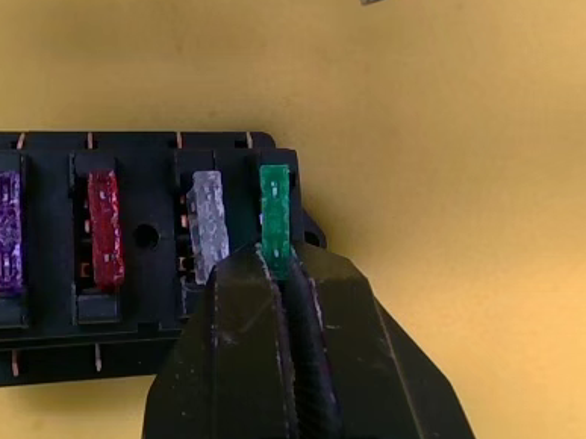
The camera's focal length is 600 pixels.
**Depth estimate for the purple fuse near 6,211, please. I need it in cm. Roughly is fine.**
10 centimeters

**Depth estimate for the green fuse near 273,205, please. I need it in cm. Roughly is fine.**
10 centimeters

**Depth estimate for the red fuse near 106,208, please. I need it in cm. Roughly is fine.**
11 centimeters

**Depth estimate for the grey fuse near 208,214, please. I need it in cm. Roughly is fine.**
11 centimeters

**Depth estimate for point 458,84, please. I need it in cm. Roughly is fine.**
15 centimeters

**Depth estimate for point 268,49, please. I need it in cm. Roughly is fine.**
14 centimeters

